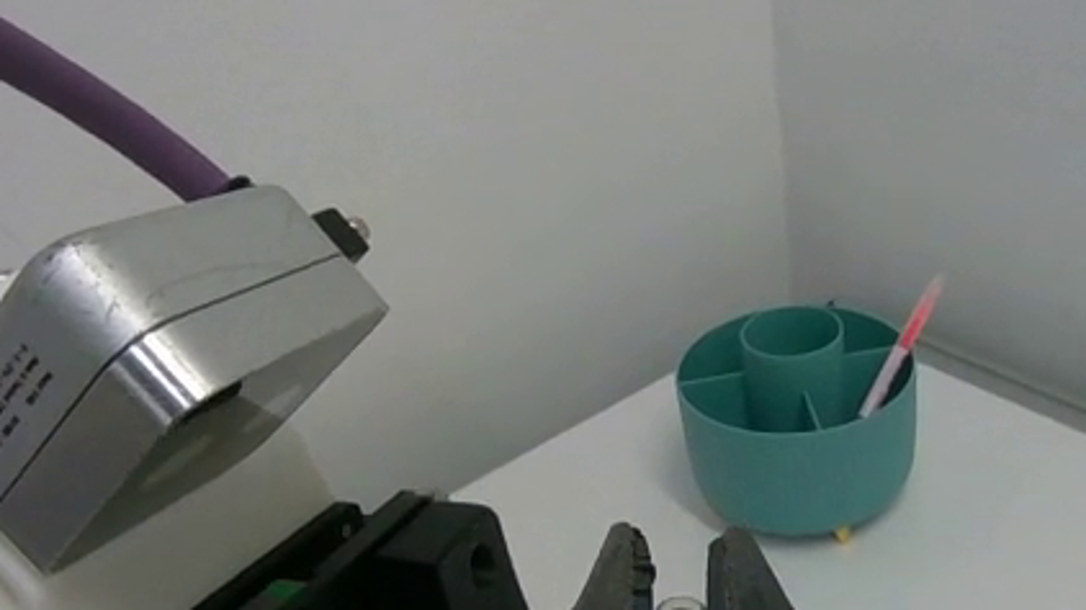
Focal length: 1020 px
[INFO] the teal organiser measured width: 137 millimetres
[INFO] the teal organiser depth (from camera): 576 millimetres
